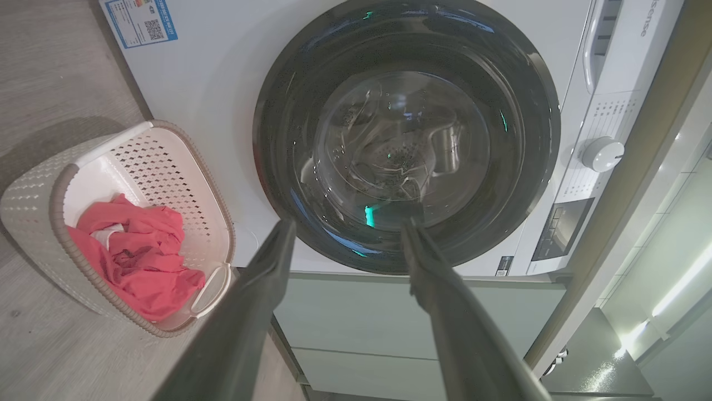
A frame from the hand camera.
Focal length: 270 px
- the control dial est. width: 5.6 cm
- depth at the control dial: 41.6 cm
- distance the door to the control dial: 49.3 cm
